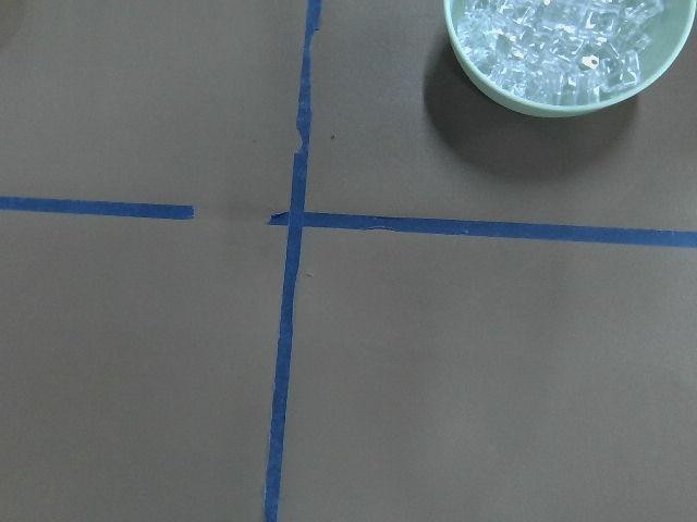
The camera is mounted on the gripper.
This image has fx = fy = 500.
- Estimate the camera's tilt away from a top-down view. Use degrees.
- 7°.
